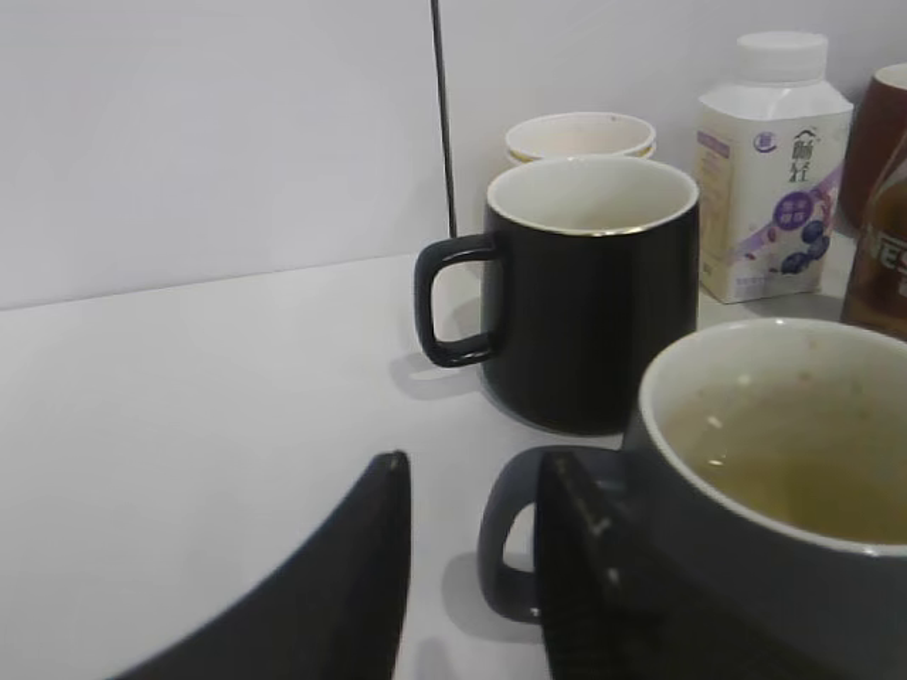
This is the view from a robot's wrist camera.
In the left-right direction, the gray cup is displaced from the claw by 0.066m to the right.
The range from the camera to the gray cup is 0.128m.
